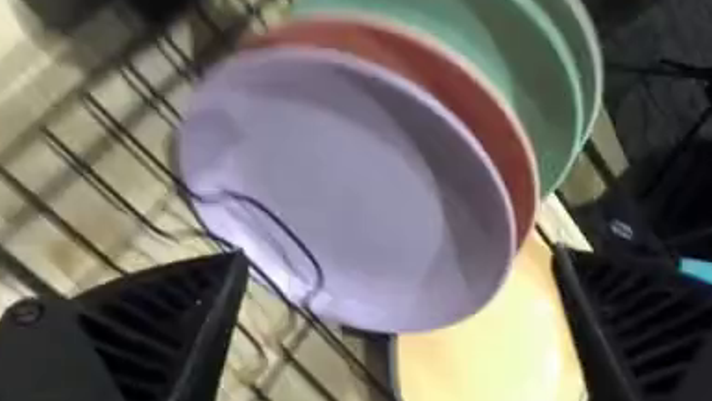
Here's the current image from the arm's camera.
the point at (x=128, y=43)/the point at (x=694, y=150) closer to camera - The point at (x=128, y=43).
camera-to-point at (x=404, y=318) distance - 37.8 cm.
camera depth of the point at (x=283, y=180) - 35.6 cm.
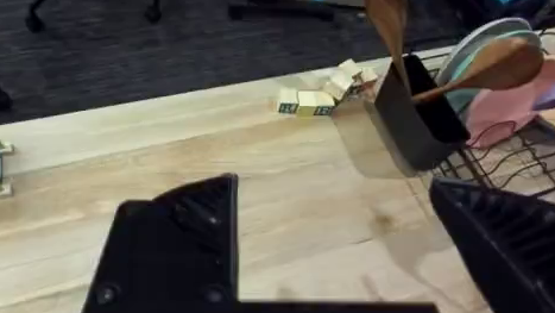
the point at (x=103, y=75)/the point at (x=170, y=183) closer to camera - The point at (x=170, y=183).
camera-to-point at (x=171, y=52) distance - 187.4 cm.
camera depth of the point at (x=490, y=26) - 68.0 cm.
